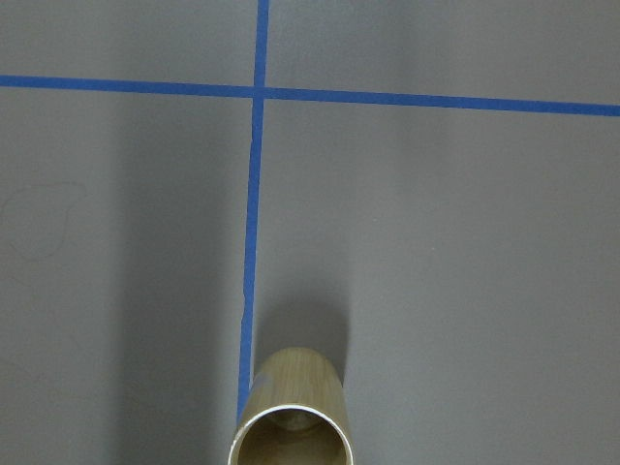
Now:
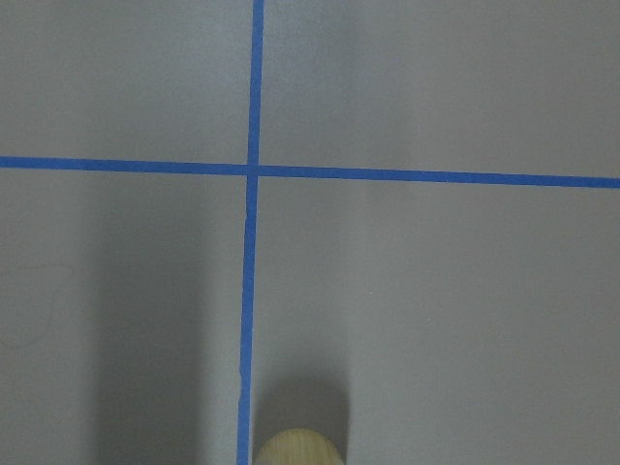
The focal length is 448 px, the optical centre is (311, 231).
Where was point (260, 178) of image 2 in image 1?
[266, 101]
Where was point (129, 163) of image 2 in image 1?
[136, 83]
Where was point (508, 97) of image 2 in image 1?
[532, 16]
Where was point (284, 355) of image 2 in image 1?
[286, 277]
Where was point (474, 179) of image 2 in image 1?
[489, 105]
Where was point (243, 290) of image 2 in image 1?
[248, 213]
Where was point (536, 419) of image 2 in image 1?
[537, 352]
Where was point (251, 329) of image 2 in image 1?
[255, 252]
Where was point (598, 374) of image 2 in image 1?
[607, 311]
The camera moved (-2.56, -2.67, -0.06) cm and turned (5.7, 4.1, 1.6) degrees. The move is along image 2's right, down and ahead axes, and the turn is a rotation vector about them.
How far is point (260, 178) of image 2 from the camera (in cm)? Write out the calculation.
In image 1: (266, 101)
Lens distortion: small
Without the rotation = (266, 101) rotated by (-5.7, -4.1, -1.6) degrees = (232, 149)
Parallax in y = 149 - 178 = -29 px
Pixels from centre = 149 - 231 = -82 px
Depth = (focal length * move down - pixels from centre * move ahead) / parallax = (448 * (-2.67) - (-82) * (-0.06)) / (-29) = (-1196.16 - 4.92) / (-29) = -1201.08 / (-29) = 41.4 cm
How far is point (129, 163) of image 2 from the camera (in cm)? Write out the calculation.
In image 1: (136, 83)
Lens distortion: small
Without the rotation = (136, 83) rotated by (-5.7, -4.1, -1.6) degrees = (100, 133)
Parallax in y = 133 - 163 = -30 px
Pixels from centre = 133 - 231 = -98 px
Depth = (focal length * move down - pixels from centre * move ahead) / parallax = (448 * (-2.67) - (-98) * (-0.06)) / (-30) = (-1196.16 - 5.88) / (-30) = -1202.04 / (-30) = 40.1 cm
